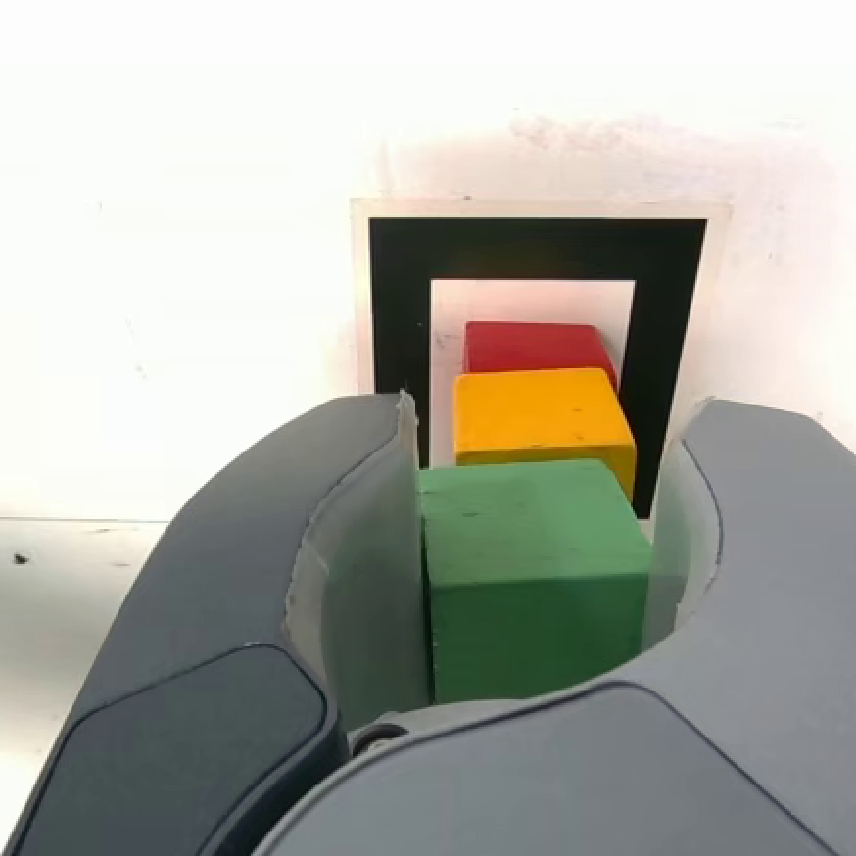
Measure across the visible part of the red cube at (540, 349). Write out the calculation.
True size ≈ 4.2 cm
Edges: (464, 341), (608, 357)
Size in pixels = √((608 - 464)² + (357 - 341)²) = 145 px
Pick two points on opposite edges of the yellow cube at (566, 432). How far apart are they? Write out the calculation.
True size ≈ 3.9 cm
Edges: (455, 432), (629, 432)
Size in pixels = 629 - 455 = 174 px
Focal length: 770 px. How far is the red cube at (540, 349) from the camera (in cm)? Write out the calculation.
Distance = focal length · true size / size in pixels = 770 · 4.2 / 145 = 22.3 cm
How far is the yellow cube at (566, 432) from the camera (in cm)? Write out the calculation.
Distance = focal length · true size / size in pixels = 770 · 3.9 / 174 = 17.3 cm
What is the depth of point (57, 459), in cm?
26.9
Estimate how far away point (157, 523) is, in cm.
28.3
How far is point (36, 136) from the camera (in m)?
0.21
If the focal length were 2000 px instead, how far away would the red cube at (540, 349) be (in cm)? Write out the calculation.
Distance = focal length · true size / size in pixels = 2000 · 4.2 / 145 = 57.9 cm
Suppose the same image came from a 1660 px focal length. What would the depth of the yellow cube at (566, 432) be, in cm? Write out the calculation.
Distance = focal length · true size / size in pixels = 1660 · 3.9 / 174 = 37.2 cm
